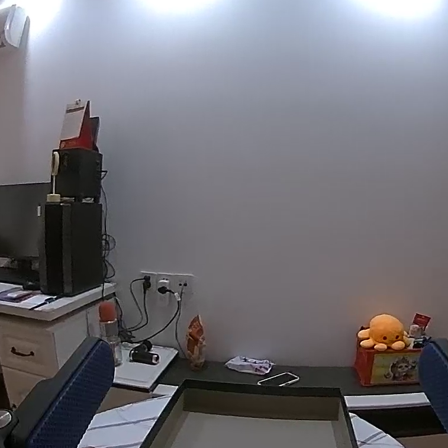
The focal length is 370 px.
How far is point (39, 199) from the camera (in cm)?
140.2
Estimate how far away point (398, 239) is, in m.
1.489
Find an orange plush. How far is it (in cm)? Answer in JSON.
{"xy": [387, 333], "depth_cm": 130.4}
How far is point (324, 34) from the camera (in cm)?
146.6
